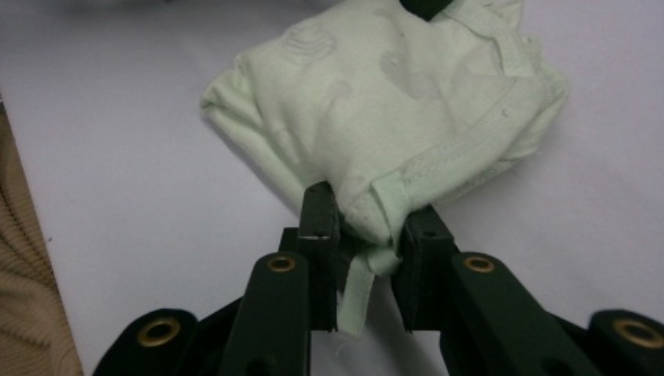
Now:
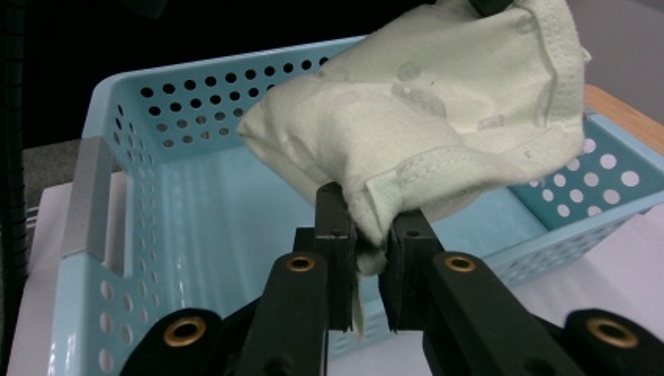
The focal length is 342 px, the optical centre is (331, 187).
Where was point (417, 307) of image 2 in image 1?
on the gripper
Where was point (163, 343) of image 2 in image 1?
on the gripper
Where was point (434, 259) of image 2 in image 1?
on the gripper
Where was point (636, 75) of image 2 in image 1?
out of view
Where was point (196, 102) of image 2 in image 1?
out of view
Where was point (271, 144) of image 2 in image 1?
moved
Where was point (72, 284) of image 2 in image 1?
out of view
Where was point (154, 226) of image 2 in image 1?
out of view
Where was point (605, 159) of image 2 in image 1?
out of view
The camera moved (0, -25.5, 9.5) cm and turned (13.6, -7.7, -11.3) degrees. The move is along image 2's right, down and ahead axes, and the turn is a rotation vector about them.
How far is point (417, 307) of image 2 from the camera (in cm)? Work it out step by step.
Match in image 1: it moves with the camera, so can't triangulate
Estimated depth ≈ 8.0 cm
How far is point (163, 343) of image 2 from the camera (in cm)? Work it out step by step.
Match in image 1: it moves with the camera, so can't triangulate
Estimated depth ≈ 5.3 cm
